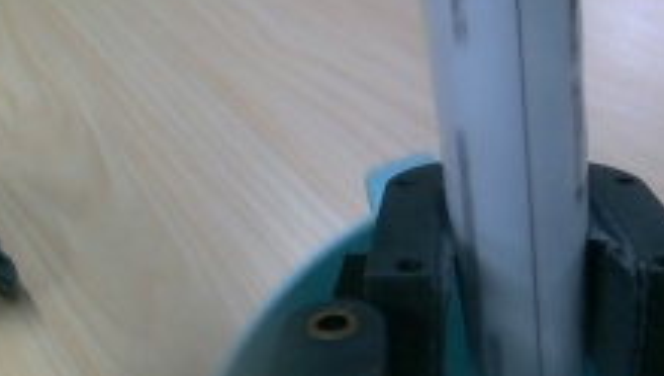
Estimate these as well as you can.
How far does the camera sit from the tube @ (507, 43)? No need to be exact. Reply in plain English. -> Looks like 72 millimeters.
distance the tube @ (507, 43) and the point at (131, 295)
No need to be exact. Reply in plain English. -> ~217 millimeters
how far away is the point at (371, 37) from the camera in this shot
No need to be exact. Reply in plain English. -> Around 337 millimeters.
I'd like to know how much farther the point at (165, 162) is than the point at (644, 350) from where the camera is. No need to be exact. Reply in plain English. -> Just about 241 millimeters.
